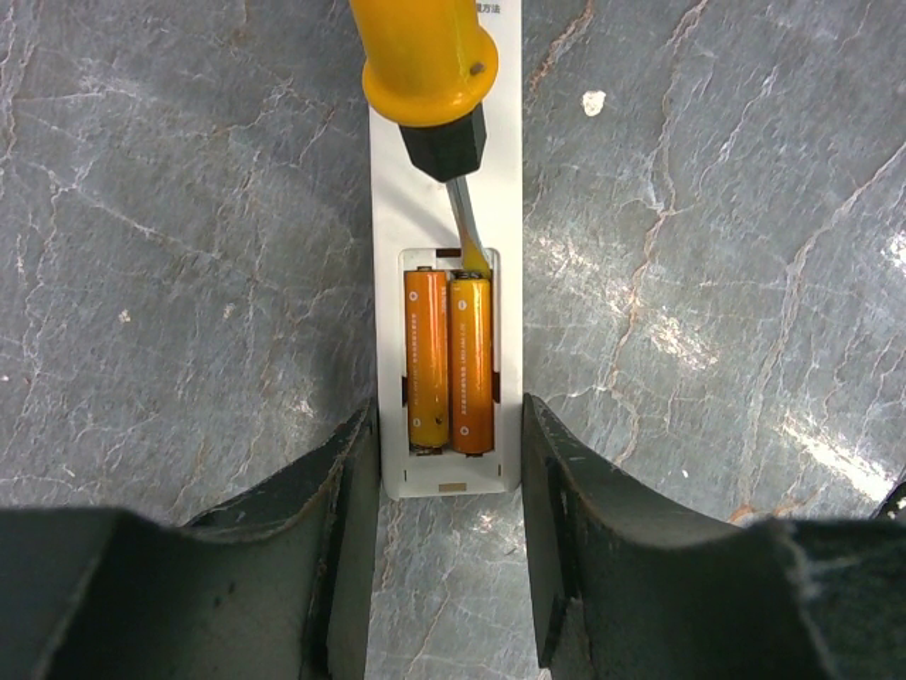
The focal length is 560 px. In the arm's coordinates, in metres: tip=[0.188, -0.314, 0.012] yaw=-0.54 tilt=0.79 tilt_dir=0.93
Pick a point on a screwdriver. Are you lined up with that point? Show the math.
Screwdriver: at (426, 58)
Spot straight below the gripper: (452, 413)
Offset right in the image ~ -0.009 m
Offset up in the image ~ 0.061 m
Image right, in the arm's axes = (cos(yaw), sin(yaw)) = (cos(-0.54), sin(-0.54)) = (0.858, -0.514)
Image up, in the arm's axes = (-sin(yaw), cos(yaw)) = (0.514, 0.858)
Move = offset right * image right + offset up * image up = -0.009 * (0.858, -0.514) + 0.061 * (0.514, 0.858) = (0.024, 0.057) m
Target = tip + move = (0.188, -0.314) + (0.024, 0.057) = (0.212, -0.257) m
Distance to move = sqrt(0.024**2 + 0.057**2) = 0.062 m
Lined up (within 0.02 m)? 0.062 >= 0.02, so no
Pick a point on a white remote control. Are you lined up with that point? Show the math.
White remote control: at (449, 475)
Spot straight below the gripper: (452, 413)
Offset right in the image ~ -0.002 m
Offset up in the image ~ -0.012 m
Image right, in the arm's axes = (cos(yaw), sin(yaw)) = (cos(-0.54), sin(-0.54)) = (0.858, -0.514)
Image up, in the arm's axes = (-sin(yaw), cos(yaw)) = (0.514, 0.858)
Move = offset right * image right + offset up * image up = -0.002 * (0.858, -0.514) + (-0.012) * (0.514, 0.858) = (-0.008, -0.009) m
Target = tip + move = (0.188, -0.314) + (-0.008, -0.009) = (0.180, -0.323) m
Distance to move = sqrt((-0.008)**2 + (-0.009)**2) = 0.012 m
Lined up (within 0.02 m)? 0.012 < 0.02, so yes
